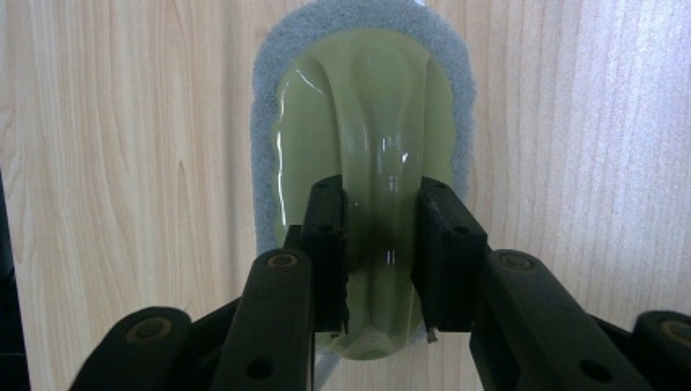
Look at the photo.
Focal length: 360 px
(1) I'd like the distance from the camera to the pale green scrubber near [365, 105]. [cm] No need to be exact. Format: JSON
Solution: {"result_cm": 10}
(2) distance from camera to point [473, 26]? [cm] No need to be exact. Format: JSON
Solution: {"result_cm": 15}
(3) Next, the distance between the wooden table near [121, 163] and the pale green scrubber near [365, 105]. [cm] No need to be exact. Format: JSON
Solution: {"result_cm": 21}
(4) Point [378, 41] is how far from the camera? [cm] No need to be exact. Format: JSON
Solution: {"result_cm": 10}
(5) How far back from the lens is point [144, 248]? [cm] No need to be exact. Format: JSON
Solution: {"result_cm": 24}
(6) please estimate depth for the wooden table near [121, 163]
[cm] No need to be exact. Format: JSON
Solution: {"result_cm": 24}
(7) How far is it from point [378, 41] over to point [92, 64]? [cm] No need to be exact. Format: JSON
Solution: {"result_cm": 23}
